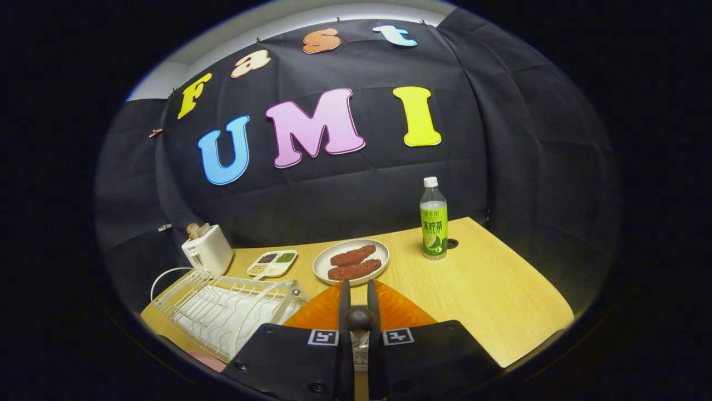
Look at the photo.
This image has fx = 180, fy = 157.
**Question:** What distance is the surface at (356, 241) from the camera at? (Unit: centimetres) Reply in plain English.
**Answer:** Measured from the camera, the surface at (356, 241) is 54.3 cm away.

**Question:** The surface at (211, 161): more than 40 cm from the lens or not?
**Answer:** Yes

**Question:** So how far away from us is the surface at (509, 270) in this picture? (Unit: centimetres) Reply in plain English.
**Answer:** Measured from the camera, the surface at (509, 270) is 25.9 cm away.

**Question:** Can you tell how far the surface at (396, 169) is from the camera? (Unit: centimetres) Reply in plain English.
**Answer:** The depth of the surface at (396, 169) is 66.0 cm.

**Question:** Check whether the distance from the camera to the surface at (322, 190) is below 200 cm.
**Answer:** Yes

